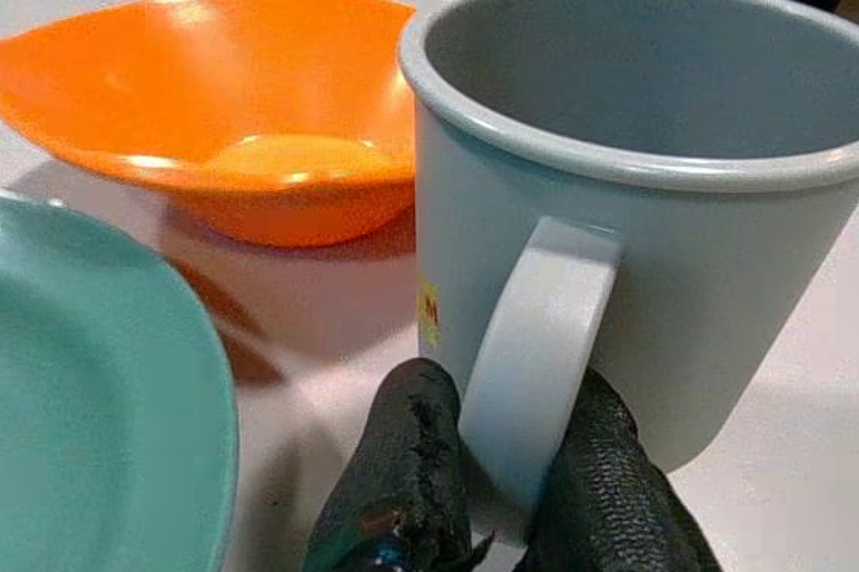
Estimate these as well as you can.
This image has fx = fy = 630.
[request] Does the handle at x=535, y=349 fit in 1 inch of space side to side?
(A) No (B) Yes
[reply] B
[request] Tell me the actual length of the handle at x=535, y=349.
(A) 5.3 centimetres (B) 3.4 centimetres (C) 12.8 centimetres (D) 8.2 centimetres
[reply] B
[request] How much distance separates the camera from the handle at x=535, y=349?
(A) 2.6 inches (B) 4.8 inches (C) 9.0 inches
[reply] A
